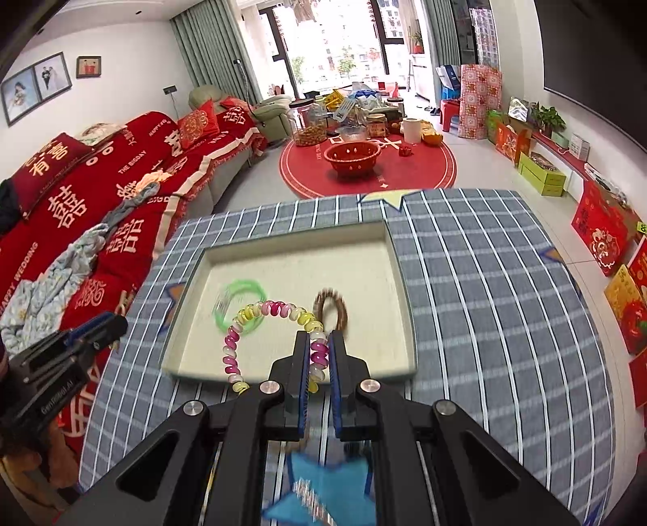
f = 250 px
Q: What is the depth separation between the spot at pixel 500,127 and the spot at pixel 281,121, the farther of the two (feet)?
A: 2.1 feet
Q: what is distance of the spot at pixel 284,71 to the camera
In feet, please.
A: 10.5 feet
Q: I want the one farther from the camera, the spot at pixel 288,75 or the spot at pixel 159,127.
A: the spot at pixel 288,75
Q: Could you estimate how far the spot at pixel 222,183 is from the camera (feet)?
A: 5.0 feet
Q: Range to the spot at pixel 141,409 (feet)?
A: 0.8 feet
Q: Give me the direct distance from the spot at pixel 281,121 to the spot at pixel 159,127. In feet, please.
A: 3.8 feet
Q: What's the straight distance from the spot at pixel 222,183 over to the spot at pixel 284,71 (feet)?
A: 11.1 feet
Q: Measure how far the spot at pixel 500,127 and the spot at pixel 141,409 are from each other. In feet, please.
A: 8.5 feet
